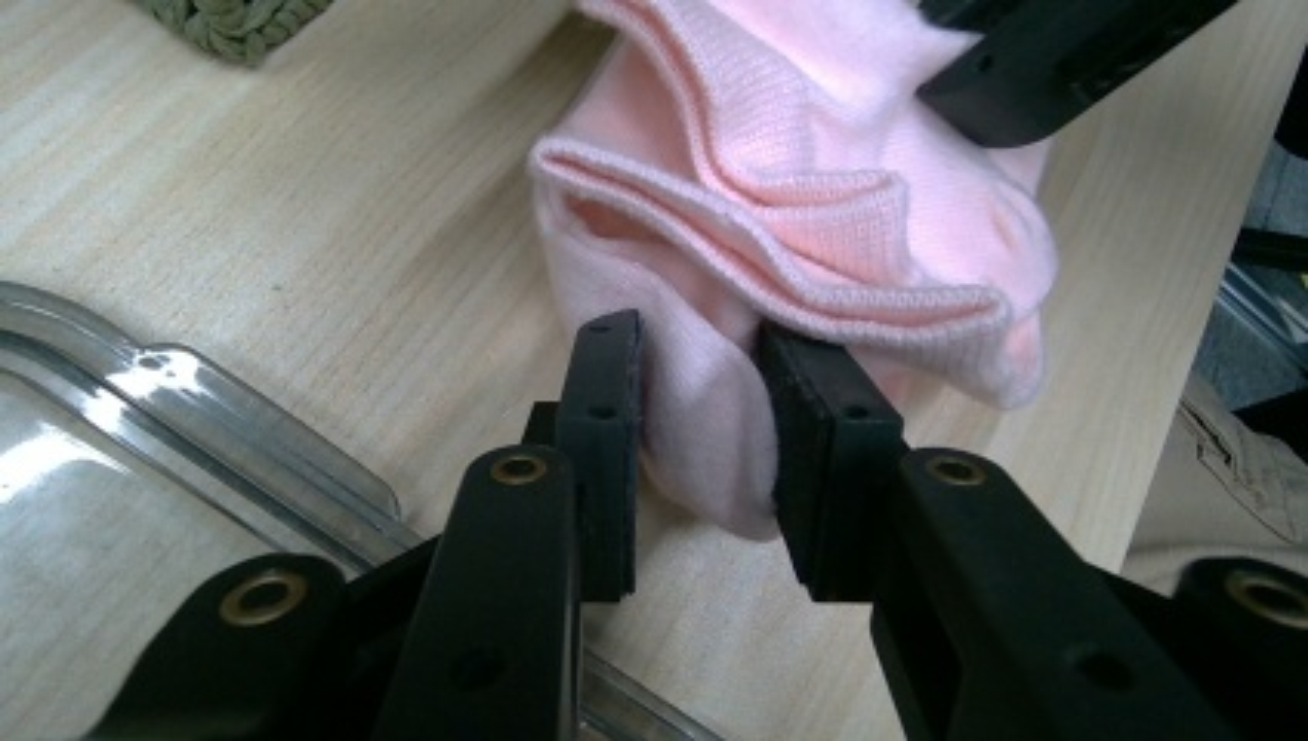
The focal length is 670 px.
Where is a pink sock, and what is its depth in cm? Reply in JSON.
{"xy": [760, 192], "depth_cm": 9.0}
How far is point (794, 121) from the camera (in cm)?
9.0
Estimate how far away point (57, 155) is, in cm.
10.2
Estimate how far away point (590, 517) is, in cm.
7.4
